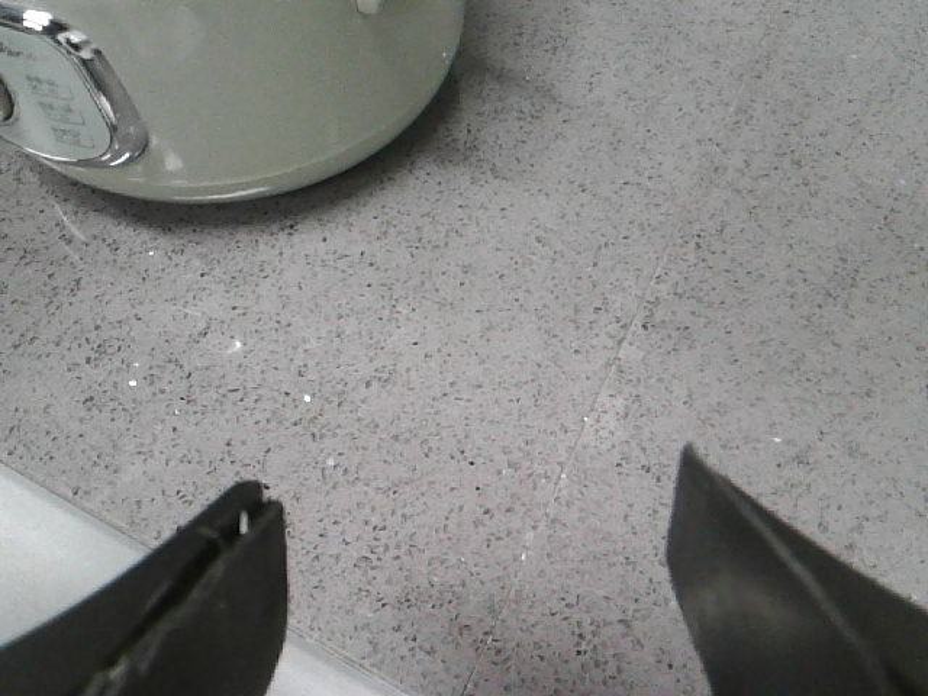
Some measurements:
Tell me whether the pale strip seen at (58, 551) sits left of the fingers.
yes

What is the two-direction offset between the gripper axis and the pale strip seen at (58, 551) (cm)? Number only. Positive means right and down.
-15.2, 9.9

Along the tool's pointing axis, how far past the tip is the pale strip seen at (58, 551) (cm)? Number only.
12.2

